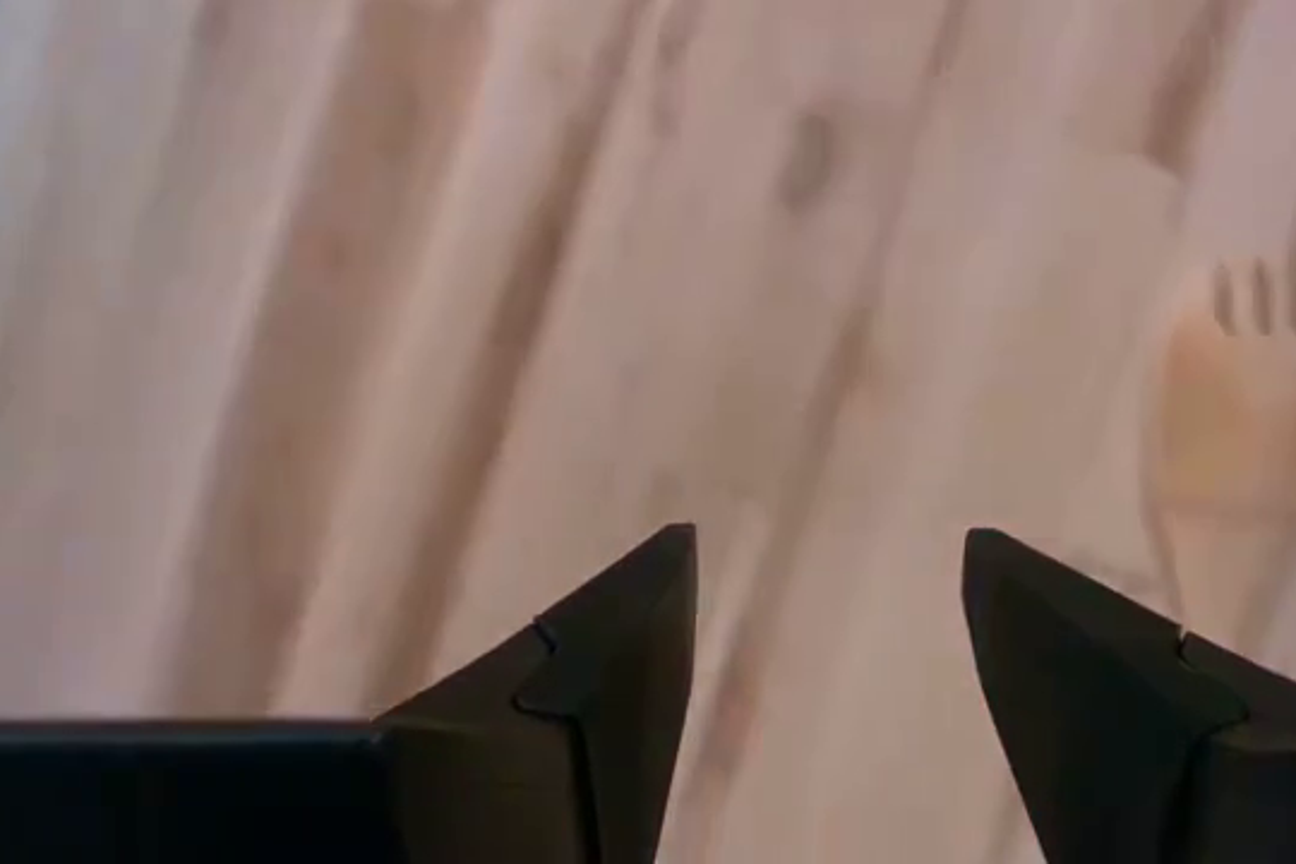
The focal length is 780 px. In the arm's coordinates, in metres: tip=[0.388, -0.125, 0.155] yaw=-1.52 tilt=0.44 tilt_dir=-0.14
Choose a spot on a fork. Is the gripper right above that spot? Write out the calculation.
Fork: at (1234, 433)
Where the gripper would land: (754, 536)
Error right in the image ~ 0.151 m
Error up in the image ~ 0.031 m
Image right, in the arm's axes = (cos(yaw), sin(yaw)) = (cos(-1.52), sin(-1.52)) = (0.051, -0.999)
Image up, in the arm's axes = (-sin(yaw), cos(yaw)) = (0.999, 0.051)
Move = error right * image right + error up * image up = 0.151 * (0.051, -0.999) + 0.031 * (0.999, 0.051) = (0.039, -0.149) m
New position = tip + move = (0.388, -0.125) + (0.039, -0.149) = (0.427, -0.274) m
Length of the move = sqrt(0.039**2 + (-0.149)**2) = 0.154 m
Lined up (within 0.02 m)? 0.154 >= 0.02, so no
